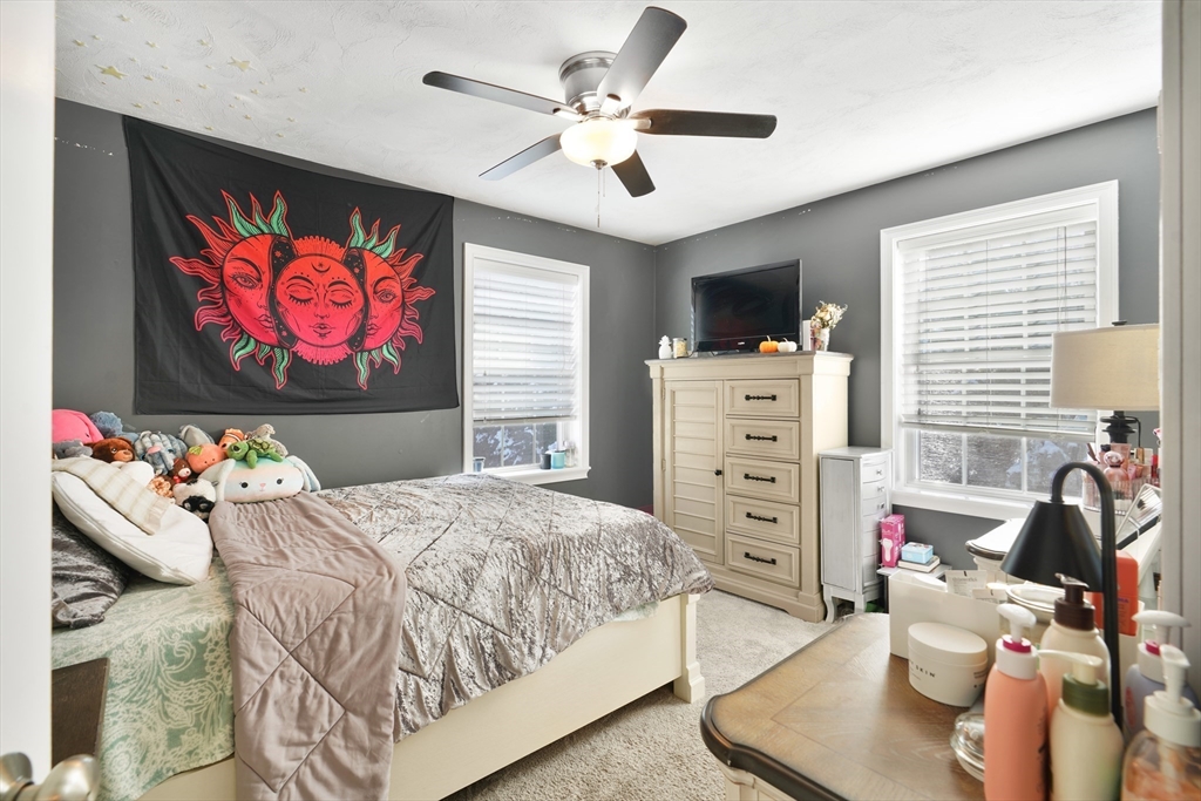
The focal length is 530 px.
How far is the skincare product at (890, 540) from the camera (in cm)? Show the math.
Edge pixels: (891, 514), (893, 568)
Physical size ≈ 28.8 cm
Size in pixels = sqrt((893 - 891)^2 + (568 - 514)^2) = 54 px
Depth = focal length * physical size / size in pixels = 530 * 28.8 / 54 = 282.7 cm
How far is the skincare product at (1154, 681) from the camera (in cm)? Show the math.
Edge pixels: (1134, 614), (1133, 736)
Physical size ≈ 13.8 cm
Size in pixels = sqrt((1134 - 1133)^2 + (736 - 614)^2) = 122 px
Depth = focal length * physical size / size in pixels = 530 * 13.8 / 122 = 60.0 cm
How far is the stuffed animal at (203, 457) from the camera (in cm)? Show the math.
Edge pixels: (189, 466), (220, 446)
Physical size ≈ 15.3 cm
Size in pixels = sqrt((220 - 189)^2 + (466 - 446)^2) = 37 px
Depth = focal length * physical size / size in pixels = 530 * 15.3 / 37 = 219.2 cm
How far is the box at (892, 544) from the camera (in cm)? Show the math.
Edge pixels: (891, 513), (892, 567)
Physical size ≈ 28.8 cm
Size in pixels = sqrt((892 - 891)^2 + (567 - 513)^2) = 54 px
Depth = focal length * physical size / size in pixels = 530 * 28.8 / 54 = 282.7 cm
